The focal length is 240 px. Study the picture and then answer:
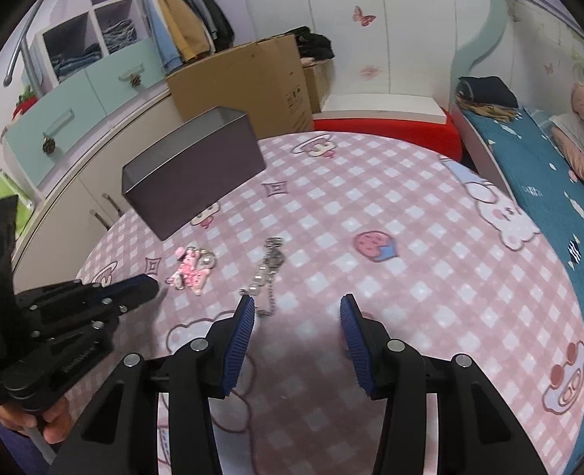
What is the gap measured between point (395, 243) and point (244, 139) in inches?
6.62

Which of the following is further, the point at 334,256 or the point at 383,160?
the point at 383,160

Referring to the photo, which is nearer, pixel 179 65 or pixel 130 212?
pixel 130 212

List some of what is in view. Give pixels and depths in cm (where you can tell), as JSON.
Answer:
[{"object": "pink checked tablecloth", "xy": [412, 252], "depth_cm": 14.9}, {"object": "bed", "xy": [545, 176]}, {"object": "cardboard box", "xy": [255, 80], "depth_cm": 62.9}]

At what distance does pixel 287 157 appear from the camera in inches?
10.07

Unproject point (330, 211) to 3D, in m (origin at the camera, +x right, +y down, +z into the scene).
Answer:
(0.031, -0.021, 0.190)

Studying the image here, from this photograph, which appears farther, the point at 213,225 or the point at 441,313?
the point at 213,225

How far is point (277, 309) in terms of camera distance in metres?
0.15

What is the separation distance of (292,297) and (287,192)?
10.5 centimetres

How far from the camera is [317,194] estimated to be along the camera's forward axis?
0.21 m

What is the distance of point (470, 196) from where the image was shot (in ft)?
0.54

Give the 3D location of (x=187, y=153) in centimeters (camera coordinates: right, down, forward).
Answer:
(-9.4, -7.6, 18.9)

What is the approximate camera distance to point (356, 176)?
0.21 m

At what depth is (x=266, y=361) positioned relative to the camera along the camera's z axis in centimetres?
12.7

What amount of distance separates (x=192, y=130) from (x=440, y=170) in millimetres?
286

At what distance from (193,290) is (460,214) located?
22.5 cm

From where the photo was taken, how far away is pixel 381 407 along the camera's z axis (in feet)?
0.31

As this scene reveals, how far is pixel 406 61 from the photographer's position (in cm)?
91.9
